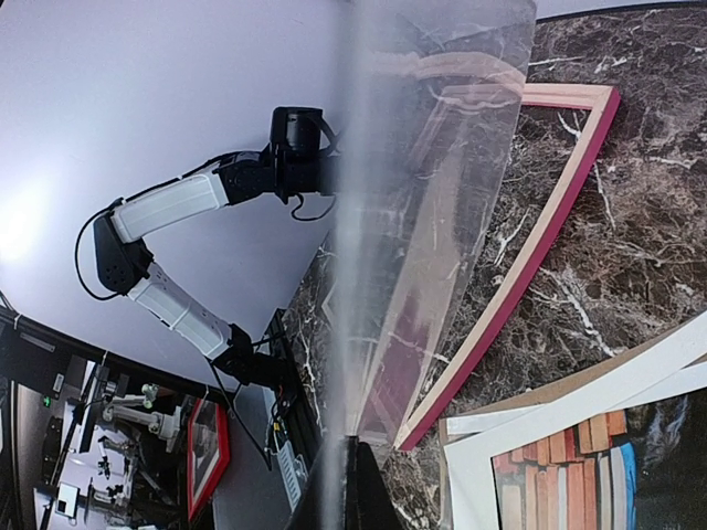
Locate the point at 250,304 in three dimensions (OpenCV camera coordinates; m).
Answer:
(-0.222, 0.091, 0.879)

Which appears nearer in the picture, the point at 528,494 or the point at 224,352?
the point at 528,494

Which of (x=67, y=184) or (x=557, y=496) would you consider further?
(x=67, y=184)

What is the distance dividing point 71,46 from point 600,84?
2.994 ft

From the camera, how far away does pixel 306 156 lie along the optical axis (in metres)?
0.508

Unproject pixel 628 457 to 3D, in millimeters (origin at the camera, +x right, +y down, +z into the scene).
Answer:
(194, 131, 185)

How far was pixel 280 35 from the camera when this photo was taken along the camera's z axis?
0.685 metres

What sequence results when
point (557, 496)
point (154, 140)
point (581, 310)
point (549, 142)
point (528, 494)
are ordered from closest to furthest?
point (557, 496), point (528, 494), point (581, 310), point (549, 142), point (154, 140)

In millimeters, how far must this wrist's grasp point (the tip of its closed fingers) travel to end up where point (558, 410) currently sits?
237

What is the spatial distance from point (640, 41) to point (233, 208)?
761 mm

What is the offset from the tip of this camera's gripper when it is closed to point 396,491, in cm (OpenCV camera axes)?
(5.7, 19.5, 26.7)

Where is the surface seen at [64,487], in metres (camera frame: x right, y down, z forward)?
(-2.588, 2.056, 2.423)

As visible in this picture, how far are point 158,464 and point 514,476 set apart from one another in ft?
12.238

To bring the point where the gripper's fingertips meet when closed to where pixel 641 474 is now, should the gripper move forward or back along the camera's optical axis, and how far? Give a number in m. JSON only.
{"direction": "forward", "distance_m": 0.077}

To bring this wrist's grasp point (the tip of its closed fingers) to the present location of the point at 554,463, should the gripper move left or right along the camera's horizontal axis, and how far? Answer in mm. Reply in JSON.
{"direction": "right", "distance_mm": 161}

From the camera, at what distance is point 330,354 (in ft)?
1.977

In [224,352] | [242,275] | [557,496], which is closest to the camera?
[557,496]

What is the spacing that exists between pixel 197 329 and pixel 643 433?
0.614m

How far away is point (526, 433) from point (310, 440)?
0.374 metres

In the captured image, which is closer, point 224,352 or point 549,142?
point 549,142

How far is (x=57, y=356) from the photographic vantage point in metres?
0.838

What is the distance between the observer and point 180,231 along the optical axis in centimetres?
76.1

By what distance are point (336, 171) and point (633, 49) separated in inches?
16.57

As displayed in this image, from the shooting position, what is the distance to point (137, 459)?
9.976 feet

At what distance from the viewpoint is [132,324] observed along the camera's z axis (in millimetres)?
800

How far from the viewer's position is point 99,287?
749 millimetres

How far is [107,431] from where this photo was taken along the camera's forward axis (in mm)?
3029
